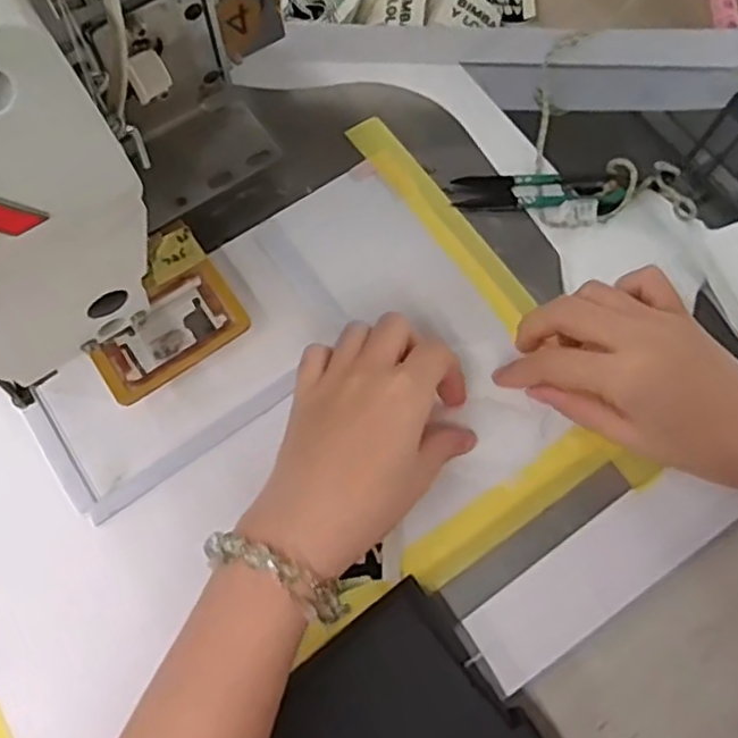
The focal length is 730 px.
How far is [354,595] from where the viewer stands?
36.7 cm

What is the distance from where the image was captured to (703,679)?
1.280 feet

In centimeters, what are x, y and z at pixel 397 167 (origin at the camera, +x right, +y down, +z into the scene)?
(1.7, -12.6, 44.2)

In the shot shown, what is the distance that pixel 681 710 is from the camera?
38.7 cm

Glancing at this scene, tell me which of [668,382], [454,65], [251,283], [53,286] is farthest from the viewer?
[454,65]

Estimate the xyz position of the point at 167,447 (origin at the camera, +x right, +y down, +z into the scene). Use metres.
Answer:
(-0.109, 0.040, 0.393)

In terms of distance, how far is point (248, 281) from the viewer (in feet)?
1.377

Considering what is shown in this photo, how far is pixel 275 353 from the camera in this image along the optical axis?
405 millimetres

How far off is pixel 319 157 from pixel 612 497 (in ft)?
0.841

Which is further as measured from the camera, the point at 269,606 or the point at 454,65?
the point at 454,65

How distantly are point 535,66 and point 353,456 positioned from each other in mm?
295

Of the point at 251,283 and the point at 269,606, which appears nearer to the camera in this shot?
the point at 269,606

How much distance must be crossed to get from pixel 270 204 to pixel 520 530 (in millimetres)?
232

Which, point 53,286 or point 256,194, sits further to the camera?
point 256,194

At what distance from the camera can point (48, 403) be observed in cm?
39.6

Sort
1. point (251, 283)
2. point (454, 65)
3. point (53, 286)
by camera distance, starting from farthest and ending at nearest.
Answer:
point (454, 65)
point (251, 283)
point (53, 286)

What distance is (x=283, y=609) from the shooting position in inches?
11.43

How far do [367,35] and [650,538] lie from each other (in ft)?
1.114

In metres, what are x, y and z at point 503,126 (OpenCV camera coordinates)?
(0.084, -0.155, 0.455)

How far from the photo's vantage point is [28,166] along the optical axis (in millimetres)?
203

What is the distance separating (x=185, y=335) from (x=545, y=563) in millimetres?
225

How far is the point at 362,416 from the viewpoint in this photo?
0.329m

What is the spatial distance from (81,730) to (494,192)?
35.5 cm
